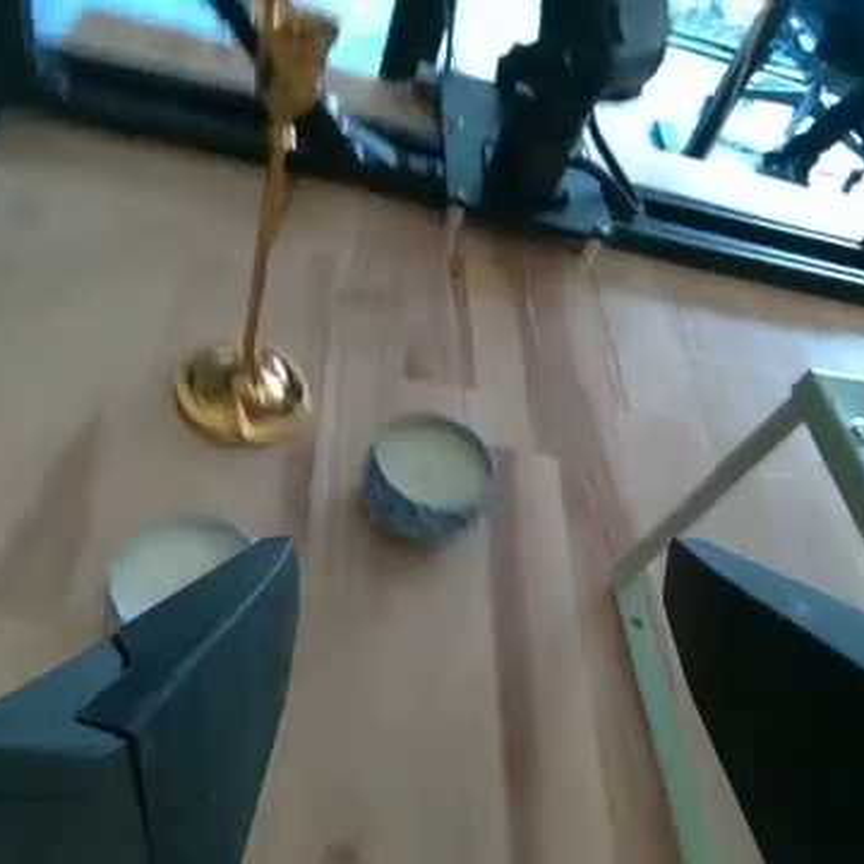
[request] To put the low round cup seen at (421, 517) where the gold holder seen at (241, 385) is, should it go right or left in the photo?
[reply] left
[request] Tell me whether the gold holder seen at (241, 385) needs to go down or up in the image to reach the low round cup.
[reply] down
